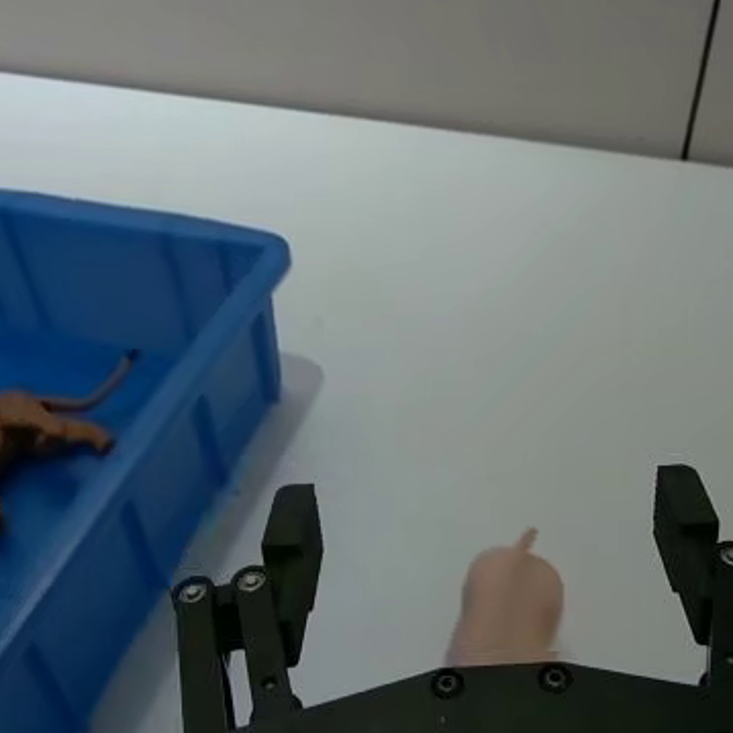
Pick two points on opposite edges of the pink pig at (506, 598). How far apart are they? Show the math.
True span ≈ 2.9 cm
Endpoints: (462, 598), (564, 598)
Span in the image = 564 - 462 = 102 px
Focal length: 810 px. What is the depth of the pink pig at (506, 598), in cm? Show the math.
Distance = focal length * true span / span in the image = 810 * 2.9 / 102 = 23.0 cm
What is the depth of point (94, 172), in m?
0.490
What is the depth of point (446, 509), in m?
0.304
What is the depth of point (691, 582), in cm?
15.5
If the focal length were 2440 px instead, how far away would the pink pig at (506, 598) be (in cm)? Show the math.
Distance = focal length * true span / span in the image = 2440 * 2.9 / 102 = 69.4 cm
